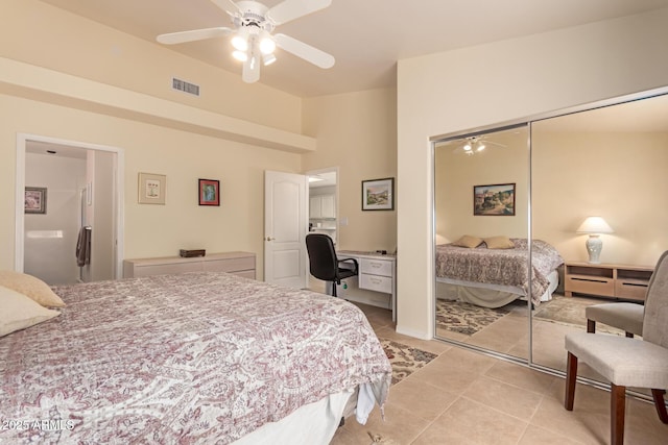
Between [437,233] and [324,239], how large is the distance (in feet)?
4.19

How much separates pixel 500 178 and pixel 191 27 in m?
3.28

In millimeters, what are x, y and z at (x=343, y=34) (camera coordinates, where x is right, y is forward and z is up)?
(95, 3109, 1800)

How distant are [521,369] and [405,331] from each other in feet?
3.71

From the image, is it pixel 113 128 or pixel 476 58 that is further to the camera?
pixel 113 128

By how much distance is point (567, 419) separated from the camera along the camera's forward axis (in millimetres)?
1971

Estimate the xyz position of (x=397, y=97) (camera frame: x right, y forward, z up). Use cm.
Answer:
(75, 385, 149)

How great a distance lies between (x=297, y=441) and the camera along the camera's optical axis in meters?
1.45

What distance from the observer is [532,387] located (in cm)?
237

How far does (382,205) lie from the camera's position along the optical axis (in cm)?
440

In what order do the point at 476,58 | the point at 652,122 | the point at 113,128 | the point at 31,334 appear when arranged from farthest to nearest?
the point at 113,128
the point at 476,58
the point at 652,122
the point at 31,334

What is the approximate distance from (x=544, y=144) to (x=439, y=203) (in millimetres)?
1023

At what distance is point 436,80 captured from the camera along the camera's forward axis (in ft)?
10.6

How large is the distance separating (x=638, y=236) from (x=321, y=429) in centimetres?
248

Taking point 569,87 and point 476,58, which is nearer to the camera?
point 569,87

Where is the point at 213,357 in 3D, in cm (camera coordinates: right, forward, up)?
(-45, 121, -50)

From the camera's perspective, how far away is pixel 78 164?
615 cm

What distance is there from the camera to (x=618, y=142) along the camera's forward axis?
2365mm

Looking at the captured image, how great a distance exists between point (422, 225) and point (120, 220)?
329 centimetres

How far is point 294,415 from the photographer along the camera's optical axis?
143 centimetres

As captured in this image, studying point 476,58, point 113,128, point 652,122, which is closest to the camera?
point 652,122

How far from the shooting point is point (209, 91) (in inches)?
166

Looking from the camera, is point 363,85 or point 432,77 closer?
point 432,77
